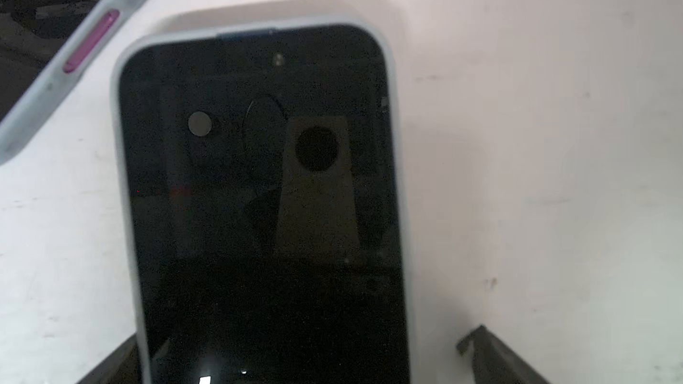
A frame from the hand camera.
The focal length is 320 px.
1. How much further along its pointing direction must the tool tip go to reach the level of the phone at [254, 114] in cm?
About 1.7cm.
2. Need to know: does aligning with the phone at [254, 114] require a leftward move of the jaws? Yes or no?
Yes.
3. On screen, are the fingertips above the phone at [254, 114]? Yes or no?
No.
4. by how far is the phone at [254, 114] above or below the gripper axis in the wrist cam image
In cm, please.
6.2cm up.
